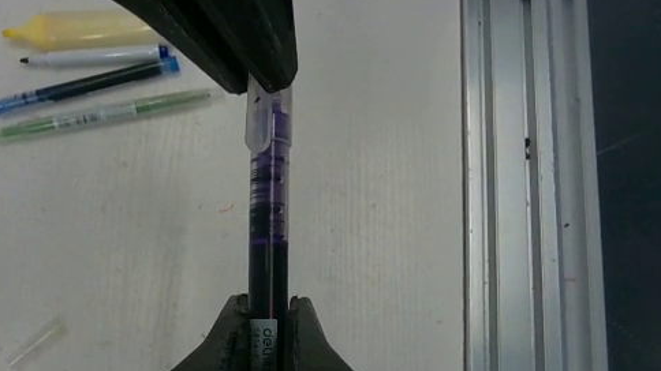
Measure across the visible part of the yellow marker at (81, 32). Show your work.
Physical span ~ 2.2 cm
Endpoints: (80, 11), (83, 47)
Span in the image = sqrt((83 - 80)**2 + (47 - 11)**2) = 36 px
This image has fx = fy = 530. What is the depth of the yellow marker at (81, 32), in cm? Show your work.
Distance = focal length * physical span / span in the image = 530 * 2.2 / 36 = 32.4 cm
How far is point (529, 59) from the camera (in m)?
0.357
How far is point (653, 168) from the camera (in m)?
0.352
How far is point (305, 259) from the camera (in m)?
0.321
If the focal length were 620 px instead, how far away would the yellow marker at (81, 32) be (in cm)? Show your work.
Distance = focal length * physical span / span in the image = 620 * 2.2 / 36 = 37.9 cm
